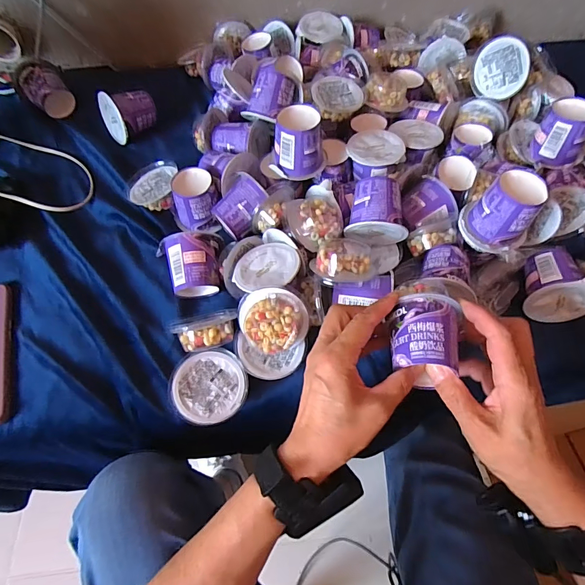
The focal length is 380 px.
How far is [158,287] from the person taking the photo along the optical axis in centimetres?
44.4

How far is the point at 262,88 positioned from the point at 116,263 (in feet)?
0.935

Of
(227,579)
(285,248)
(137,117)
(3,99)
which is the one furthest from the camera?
(3,99)

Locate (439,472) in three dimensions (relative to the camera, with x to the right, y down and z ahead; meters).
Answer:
(0.202, 0.247, 0.524)

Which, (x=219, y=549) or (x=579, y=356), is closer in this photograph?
(x=219, y=549)

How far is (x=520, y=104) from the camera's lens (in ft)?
1.771

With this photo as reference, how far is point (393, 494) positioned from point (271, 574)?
0.370m

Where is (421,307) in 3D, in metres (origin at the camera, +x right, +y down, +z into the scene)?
(0.107, 0.012, 0.315)

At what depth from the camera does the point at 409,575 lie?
49.2 cm

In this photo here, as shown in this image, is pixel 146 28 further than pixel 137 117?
Yes

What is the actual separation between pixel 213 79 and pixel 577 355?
0.627 m

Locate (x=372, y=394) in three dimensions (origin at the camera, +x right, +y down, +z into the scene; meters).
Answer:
(0.060, 0.077, 0.289)

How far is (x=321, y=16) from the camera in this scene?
0.620m

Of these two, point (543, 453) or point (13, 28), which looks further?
point (13, 28)

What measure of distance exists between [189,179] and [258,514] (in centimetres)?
36.3

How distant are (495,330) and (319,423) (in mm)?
153

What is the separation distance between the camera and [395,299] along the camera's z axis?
0.323 meters

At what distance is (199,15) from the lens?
618 millimetres

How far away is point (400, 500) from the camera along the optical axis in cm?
55.6

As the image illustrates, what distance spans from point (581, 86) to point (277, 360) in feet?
2.307

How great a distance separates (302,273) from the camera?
1.327ft

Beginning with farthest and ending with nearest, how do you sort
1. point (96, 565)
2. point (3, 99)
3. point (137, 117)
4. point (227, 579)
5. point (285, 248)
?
1. point (3, 99)
2. point (137, 117)
3. point (285, 248)
4. point (96, 565)
5. point (227, 579)

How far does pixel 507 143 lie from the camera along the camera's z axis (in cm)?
51.0
